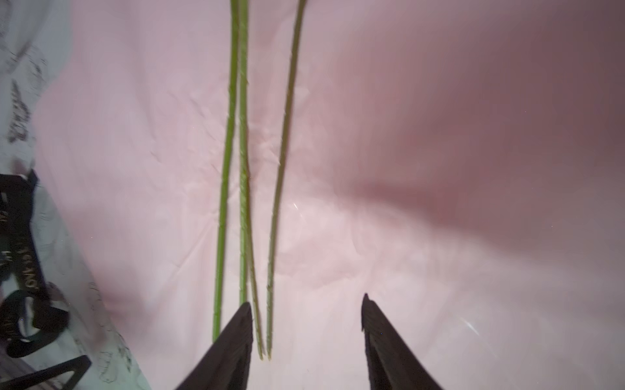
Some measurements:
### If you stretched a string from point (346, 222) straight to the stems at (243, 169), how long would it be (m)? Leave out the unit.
0.090

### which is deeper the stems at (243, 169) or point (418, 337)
stems at (243, 169)

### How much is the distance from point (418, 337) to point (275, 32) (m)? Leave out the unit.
0.217

